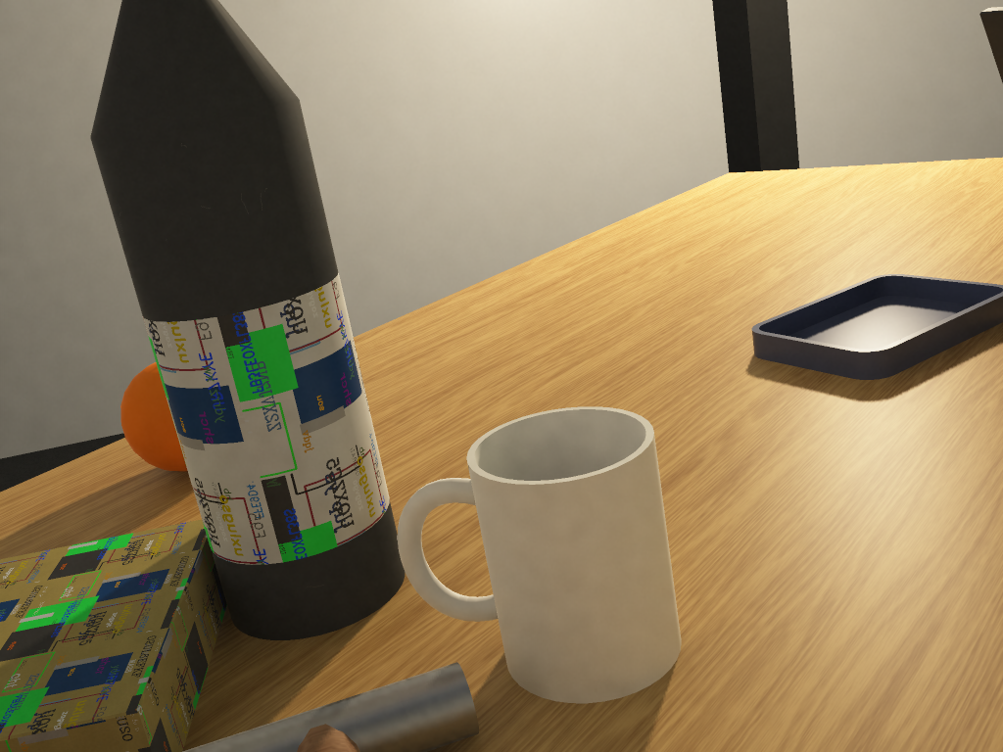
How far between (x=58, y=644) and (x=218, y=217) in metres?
0.187

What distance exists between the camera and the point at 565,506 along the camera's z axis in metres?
0.355

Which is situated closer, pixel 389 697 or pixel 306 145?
pixel 389 697

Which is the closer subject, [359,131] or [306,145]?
[306,145]

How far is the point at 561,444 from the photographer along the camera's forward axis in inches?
16.62

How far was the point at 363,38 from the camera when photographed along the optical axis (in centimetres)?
316.3

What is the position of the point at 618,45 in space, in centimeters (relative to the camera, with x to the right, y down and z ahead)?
(38.5, -108.7, 329.0)

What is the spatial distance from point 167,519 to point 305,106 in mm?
2779

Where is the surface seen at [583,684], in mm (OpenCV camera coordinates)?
(31, 117, 379)

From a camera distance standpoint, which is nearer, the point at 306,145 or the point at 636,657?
the point at 636,657

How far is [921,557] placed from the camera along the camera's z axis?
437mm

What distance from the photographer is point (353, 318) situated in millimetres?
3418

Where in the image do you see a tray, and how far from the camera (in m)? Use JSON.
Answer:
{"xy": [880, 325], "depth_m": 0.725}

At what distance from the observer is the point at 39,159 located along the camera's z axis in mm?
3120

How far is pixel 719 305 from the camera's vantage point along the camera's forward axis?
0.854 m

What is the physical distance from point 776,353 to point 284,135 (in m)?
0.407

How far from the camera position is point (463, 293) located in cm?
105.3

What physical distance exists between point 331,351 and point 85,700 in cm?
16.8
